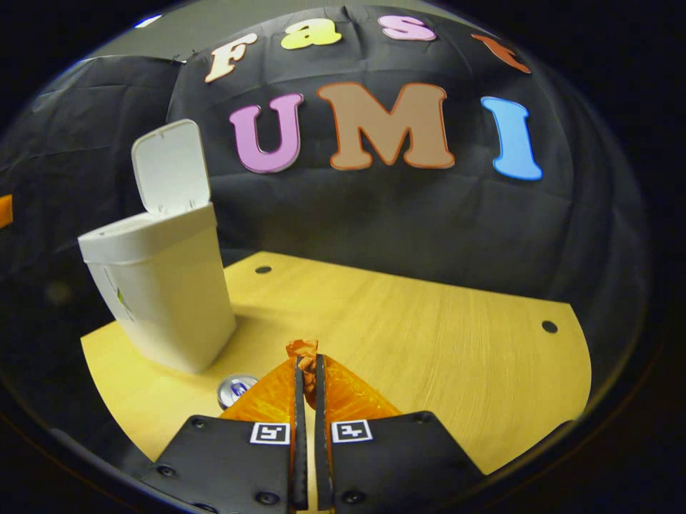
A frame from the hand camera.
Q1. depth of the spot at pixel 381,368
A1. I'd say 0.304 metres.

Q2. How far does the white plastic bin at 160,285 lie from the point of view of this shot?
A2. Depth: 0.205 metres.

Q3. Say which is more distant from the camera: the spot at pixel 259,224 or the spot at pixel 278,134.
A3. The spot at pixel 259,224 is further away.

Q4. Camera distance of the spot at pixel 153,330?
A4. 0.220 metres from the camera.

Q5. Find the distance between the spot at pixel 459,208 and the camera.
A5. Depth: 0.550 metres.

Q6. How far from the camera would you say the spot at pixel 438,243 is?
A6. Estimated at 0.607 metres.

Q7. how far away is the spot at pixel 408,140 from the camera in this shot
A7. Its depth is about 0.527 metres.

Q8. What is the true 3D distance from the white plastic bin at 160,285 to the spot at pixel 408,140?
A8. Just about 0.626 metres.

